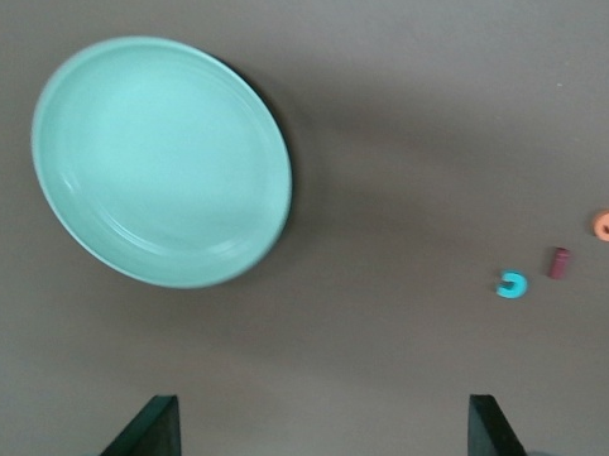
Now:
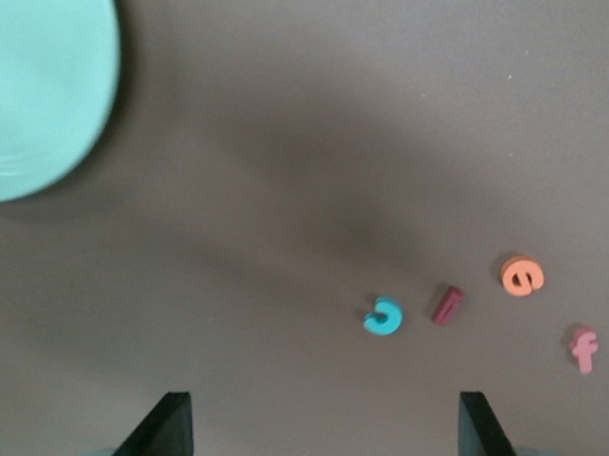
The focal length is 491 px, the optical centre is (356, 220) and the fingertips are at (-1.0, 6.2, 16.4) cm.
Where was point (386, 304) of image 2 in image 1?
[510, 274]
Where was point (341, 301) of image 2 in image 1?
[475, 280]
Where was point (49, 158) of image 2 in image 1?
[260, 235]
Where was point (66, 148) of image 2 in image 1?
[270, 226]
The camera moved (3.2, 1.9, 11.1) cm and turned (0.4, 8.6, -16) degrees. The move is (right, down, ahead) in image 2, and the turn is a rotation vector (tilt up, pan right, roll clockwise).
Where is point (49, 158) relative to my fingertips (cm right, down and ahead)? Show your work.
Same point in image 1: (260, 235)
Lens distortion: small
Without the rotation = (260, 235) rotated by (-0.4, -8.6, 16) degrees = (181, 200)
Disparity in x = 181 - 49 = 132 px
Pixels from centre = 181 - 356 = -175 px
Depth = (focal length * move right - pixels from centre * move ahead) / disparity = (491 * 3.2 - (-175) * 11.1) / 132 = (1571.2 - (-1942.5)) / 132 = 3513.7 / 132 = 26.6 cm
Right of the camera: about -16.8 cm
Down from the camera: about -3.4 cm
Offset = (right, down, depth) - fingertips = (-16.8, -3.4, 26.6) - (-1.0, 6.2, 16.4) = (-15.8, -9.6, 10.2) cm
Between the fingers? no
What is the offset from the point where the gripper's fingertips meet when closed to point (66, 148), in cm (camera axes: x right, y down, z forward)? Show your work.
Same point in image 1: (270, 226)
Lens distortion: small
Without the rotation = (270, 226) rotated by (-0.4, -8.6, 16) degrees = (194, 194)
Disparity in x = 194 - 66 = 128 px
Pixels from centre = 194 - 356 = -162 px
Depth = (focal length * move right - pixels from centre * move ahead) / disparity = (491 * 3.2 - (-162) * 11.1) / 128 = (1571.2 - (-1798.2)) / 128 = 3369.4 / 128 = 26.3 cm
Right of the camera: about -15.7 cm
Down from the camera: about -3.9 cm
Offset = (right, down, depth) - fingertips = (-15.7, -3.9, 26.3) - (-1.0, 6.2, 16.4) = (-14.7, -10.1, 9.9) cm
Between the fingers? no
